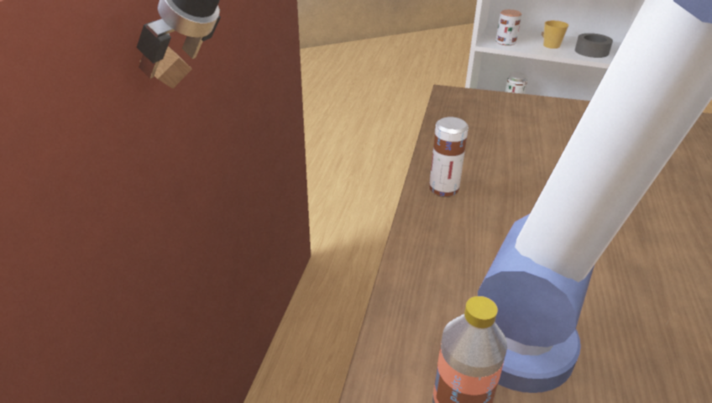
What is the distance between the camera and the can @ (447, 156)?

The distance between the camera and the can @ (447, 156) comes out to 88.5 cm.

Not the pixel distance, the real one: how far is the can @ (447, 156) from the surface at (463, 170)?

The direct distance between the can @ (447, 156) and the surface at (463, 170) works out to 13.5 cm.

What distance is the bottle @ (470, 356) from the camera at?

From the viewpoint of this photo, the bottle @ (470, 356) is 51.8 cm away.

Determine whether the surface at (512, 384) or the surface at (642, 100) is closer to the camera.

Looking at the surface at (512, 384) and the surface at (642, 100), the camera sits closer to the surface at (642, 100).

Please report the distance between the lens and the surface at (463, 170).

The surface at (463, 170) lies at roughly 100.8 cm from the camera.

